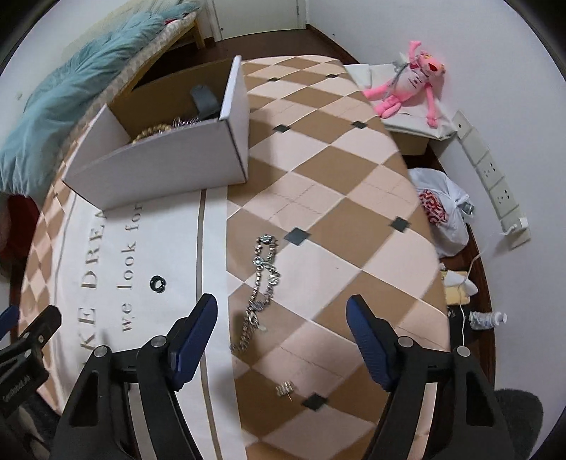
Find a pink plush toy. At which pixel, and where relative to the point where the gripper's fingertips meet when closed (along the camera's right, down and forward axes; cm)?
(412, 85), offset (43.4, -55.2, 35.8)

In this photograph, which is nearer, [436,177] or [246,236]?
[246,236]

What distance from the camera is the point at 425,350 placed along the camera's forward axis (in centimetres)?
6.3

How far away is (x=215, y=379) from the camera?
126mm

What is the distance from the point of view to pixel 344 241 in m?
0.155

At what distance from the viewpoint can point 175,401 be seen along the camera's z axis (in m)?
0.048

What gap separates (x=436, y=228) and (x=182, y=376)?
1.998ft

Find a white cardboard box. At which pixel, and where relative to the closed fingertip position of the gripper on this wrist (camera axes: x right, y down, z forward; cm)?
(170, 161), offset (-8.4, -9.6, 1.1)

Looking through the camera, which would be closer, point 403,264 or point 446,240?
point 403,264

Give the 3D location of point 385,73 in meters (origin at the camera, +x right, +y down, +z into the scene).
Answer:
(0.417, -0.674, 0.608)

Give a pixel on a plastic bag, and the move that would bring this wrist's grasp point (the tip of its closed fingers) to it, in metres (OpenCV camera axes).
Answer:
[442,216], offset (0.403, -0.098, 0.307)

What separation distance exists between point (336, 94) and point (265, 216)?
0.192 metres

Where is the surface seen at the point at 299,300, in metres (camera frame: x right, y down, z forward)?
(0.012, 0.040, 0.143)

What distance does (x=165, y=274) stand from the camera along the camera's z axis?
15.6 cm

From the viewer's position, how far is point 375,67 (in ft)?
2.033

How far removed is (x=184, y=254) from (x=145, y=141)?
9.1cm

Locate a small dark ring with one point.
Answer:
(157, 283)

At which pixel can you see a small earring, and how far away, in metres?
(285,389), 0.121 metres

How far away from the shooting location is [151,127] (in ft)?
0.712

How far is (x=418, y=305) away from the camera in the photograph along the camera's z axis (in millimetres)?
133

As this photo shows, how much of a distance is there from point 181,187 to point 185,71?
0.130 metres

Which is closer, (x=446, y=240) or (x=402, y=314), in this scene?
(x=402, y=314)

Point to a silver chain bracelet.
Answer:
[262, 287]
